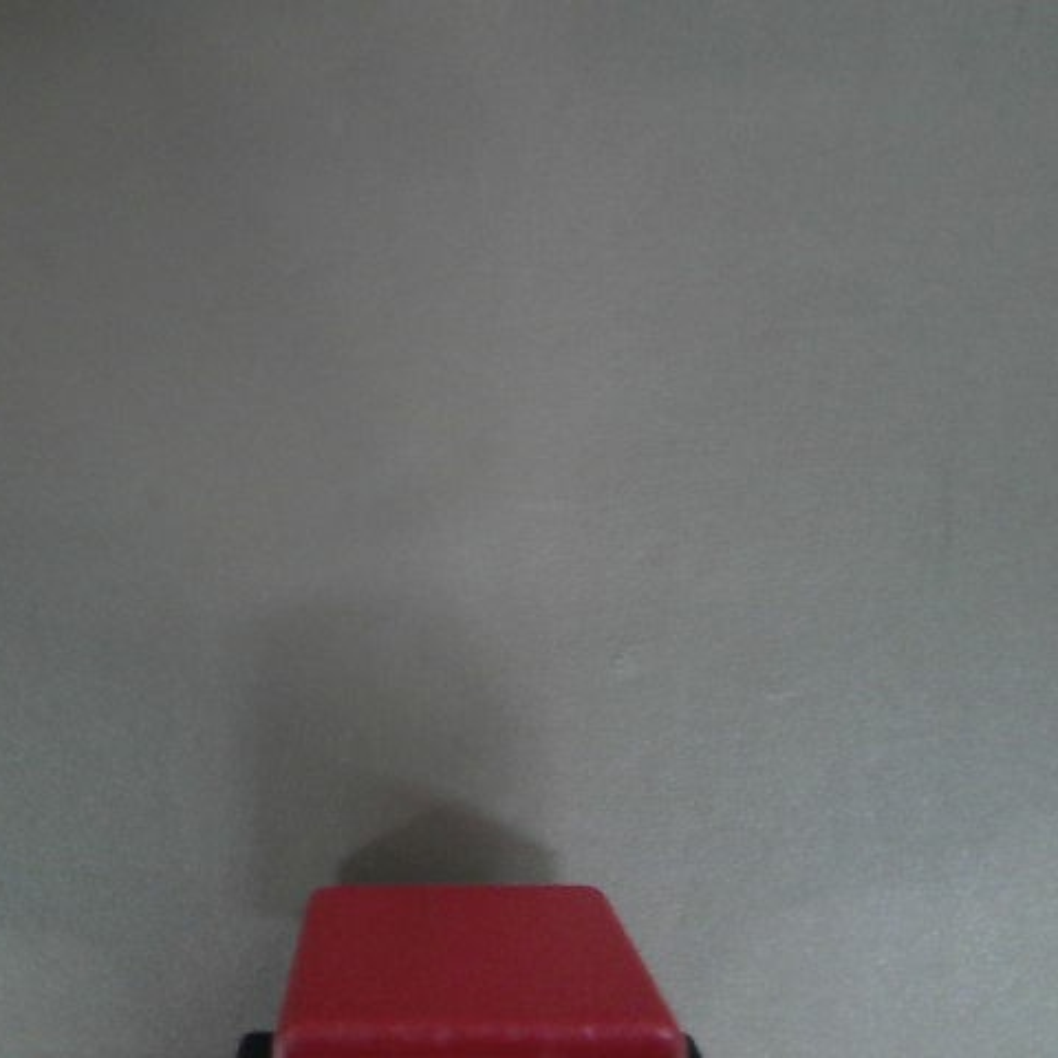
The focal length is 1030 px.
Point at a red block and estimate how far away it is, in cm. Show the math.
Position in the image: (406, 970)
Edge pixels: (292, 972), (646, 972)
Size in pixels = 646 − 292 = 354 px
Real size ≈ 4.5 cm
Distance from the camera = focal length × real size ÷ size in pixels = 1030 × 4.5 ÷ 354 = 13.1 cm
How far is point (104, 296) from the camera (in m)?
0.17
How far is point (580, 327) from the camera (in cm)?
17.7
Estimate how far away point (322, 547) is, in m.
0.17
